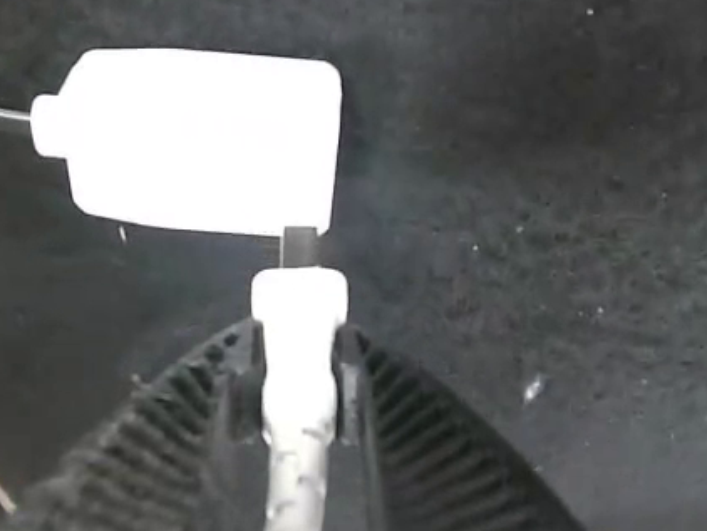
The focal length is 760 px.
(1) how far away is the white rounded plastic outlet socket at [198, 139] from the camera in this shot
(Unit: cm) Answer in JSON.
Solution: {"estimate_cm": 13.3}
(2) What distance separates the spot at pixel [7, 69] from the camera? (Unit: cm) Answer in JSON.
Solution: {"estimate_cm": 14.1}
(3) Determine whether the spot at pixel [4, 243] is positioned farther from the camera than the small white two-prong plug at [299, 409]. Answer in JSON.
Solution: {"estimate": true}
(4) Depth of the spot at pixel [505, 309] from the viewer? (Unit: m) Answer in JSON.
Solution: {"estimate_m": 0.183}
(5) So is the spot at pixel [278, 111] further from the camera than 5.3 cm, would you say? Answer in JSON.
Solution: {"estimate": true}
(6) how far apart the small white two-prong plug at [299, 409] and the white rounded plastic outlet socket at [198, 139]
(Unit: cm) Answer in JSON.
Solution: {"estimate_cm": 5.0}
